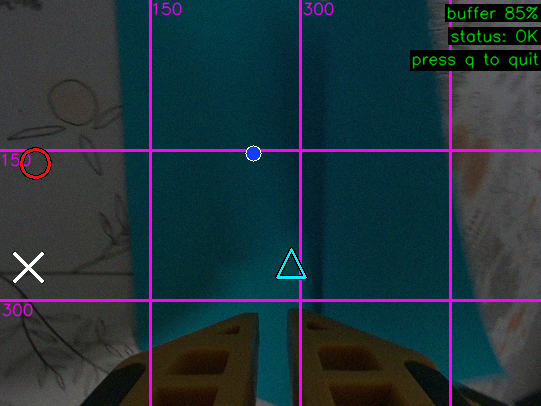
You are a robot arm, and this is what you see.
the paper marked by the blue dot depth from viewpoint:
10 cm
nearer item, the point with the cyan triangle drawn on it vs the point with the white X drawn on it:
the point with the white X drawn on it
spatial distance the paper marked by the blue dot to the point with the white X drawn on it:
6 cm
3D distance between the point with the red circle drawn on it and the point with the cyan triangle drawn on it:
8 cm
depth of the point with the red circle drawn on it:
7 cm
